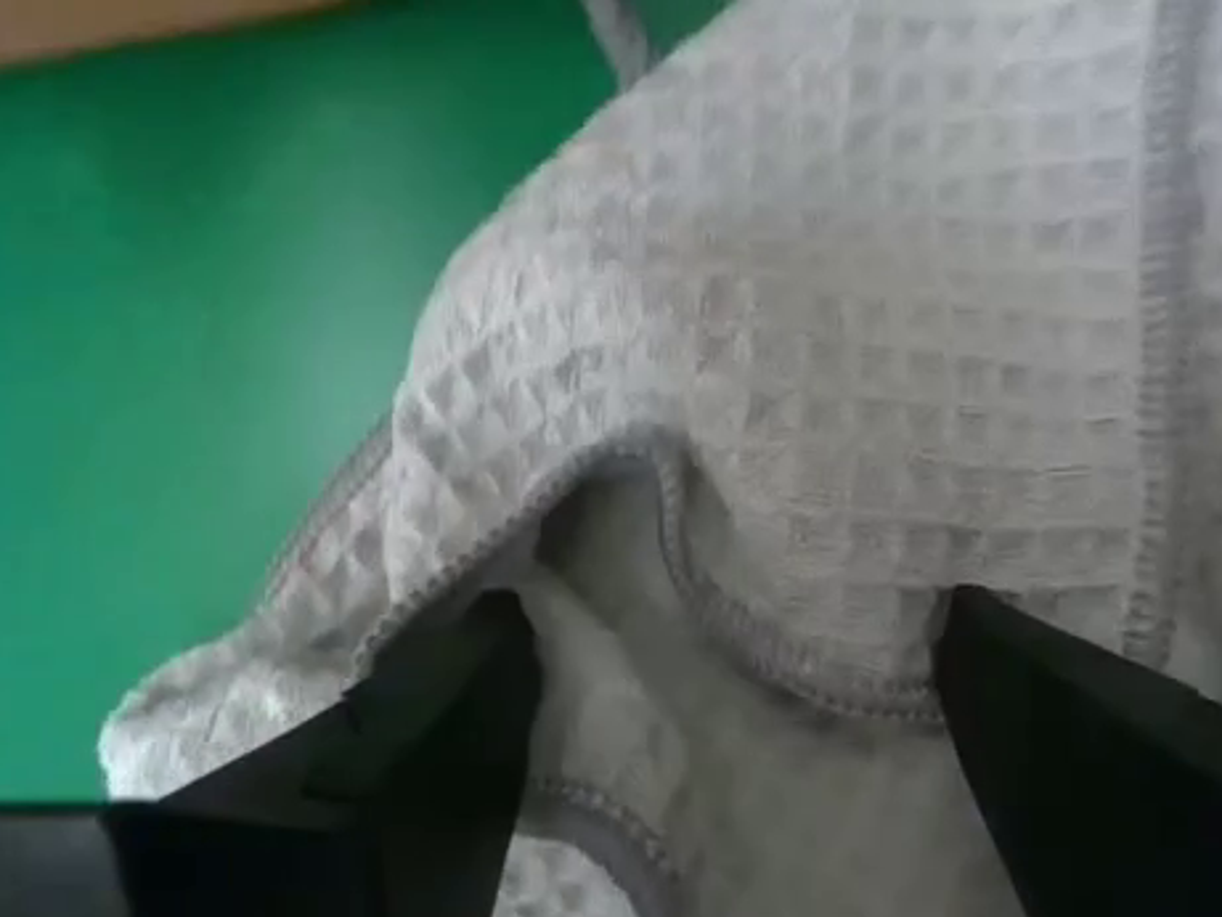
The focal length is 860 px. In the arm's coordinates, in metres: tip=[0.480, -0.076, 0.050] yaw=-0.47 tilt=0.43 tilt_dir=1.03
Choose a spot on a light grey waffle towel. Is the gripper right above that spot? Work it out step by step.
Light grey waffle towel: at (979, 295)
Going straight down, the gripper lands at: (734, 636)
Error right in the image ~ 0.032 m
Error up in the image ~ 0.043 m
Image right, in the arm's axes = (cos(yaw), sin(yaw)) = (cos(-0.47), sin(-0.47)) = (0.892, -0.453)
Image up, in the arm's axes = (-sin(yaw), cos(yaw)) = (0.453, 0.892)
Move = error right * image right + error up * image up = 0.032 * (0.892, -0.453) + 0.043 * (0.453, 0.892) = (0.048, 0.024) m
Target = tip + move = (0.480, -0.076) + (0.048, 0.024) = (0.528, -0.052) m
Distance to move = sqrt(0.048**2 + 0.024**2) = 0.054 m
Lined up (within 0.02 m)? 0.054 >= 0.02, so no
